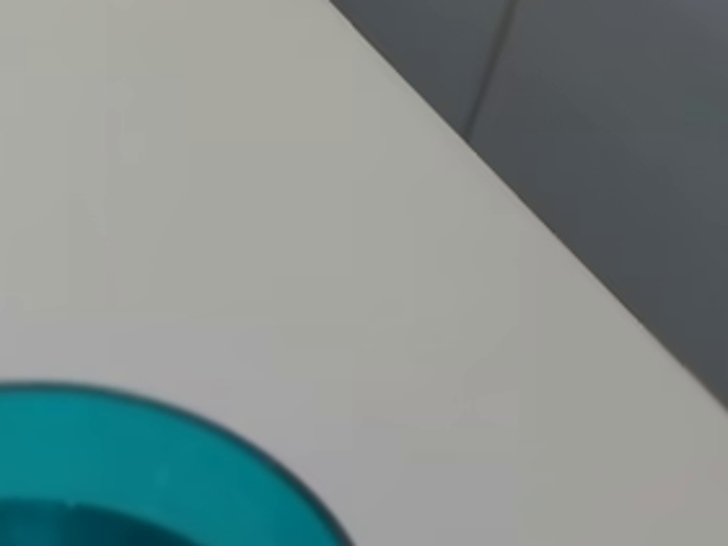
- depth of point [568, 141]: 58cm
- camera range to point [392, 200]: 41cm
- point [612, 526] range from camera: 33cm
- distance between point [392, 200] and point [29, 296]: 11cm
- measured depth of point [143, 115]: 41cm
- point [612, 526] to point [568, 141] straight line: 27cm
- distance from point [275, 1] to point [143, 115]: 9cm
- far object point [275, 1] vs point [594, 197]: point [594, 197]
